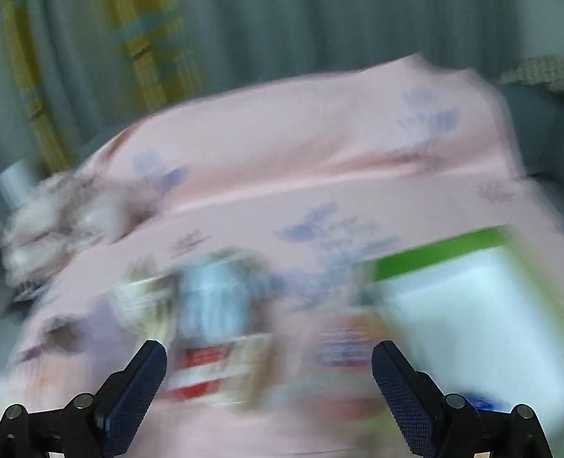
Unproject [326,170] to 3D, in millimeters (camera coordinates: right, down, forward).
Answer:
(92, -123, 570)

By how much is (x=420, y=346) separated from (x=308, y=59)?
0.925 meters

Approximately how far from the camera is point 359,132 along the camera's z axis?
53.6cm

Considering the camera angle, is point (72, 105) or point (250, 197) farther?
point (72, 105)

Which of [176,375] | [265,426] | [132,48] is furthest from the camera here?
[132,48]

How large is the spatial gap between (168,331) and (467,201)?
52.5 cm

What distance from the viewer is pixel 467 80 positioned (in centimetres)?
53.2

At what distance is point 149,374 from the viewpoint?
0.083m

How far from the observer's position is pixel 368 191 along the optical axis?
1.640ft

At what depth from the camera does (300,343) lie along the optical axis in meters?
0.285

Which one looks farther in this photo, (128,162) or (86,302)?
(128,162)

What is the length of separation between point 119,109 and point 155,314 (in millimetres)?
932

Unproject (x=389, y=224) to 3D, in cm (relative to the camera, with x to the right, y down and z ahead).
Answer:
(16.6, -1.0, 41.4)

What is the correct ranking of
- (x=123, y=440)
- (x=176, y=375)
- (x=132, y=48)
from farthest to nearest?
1. (x=132, y=48)
2. (x=176, y=375)
3. (x=123, y=440)

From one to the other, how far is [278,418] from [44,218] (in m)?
0.590

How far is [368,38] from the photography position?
31.30 inches

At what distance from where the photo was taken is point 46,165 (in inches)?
34.56

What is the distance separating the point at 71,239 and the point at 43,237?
7.1cm

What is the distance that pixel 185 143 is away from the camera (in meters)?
0.547

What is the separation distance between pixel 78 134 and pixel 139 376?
109.9 centimetres

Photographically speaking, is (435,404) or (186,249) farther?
(186,249)

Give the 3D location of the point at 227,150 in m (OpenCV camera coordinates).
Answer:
(-0.108, -0.162, 0.548)

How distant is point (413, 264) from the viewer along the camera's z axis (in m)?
0.284
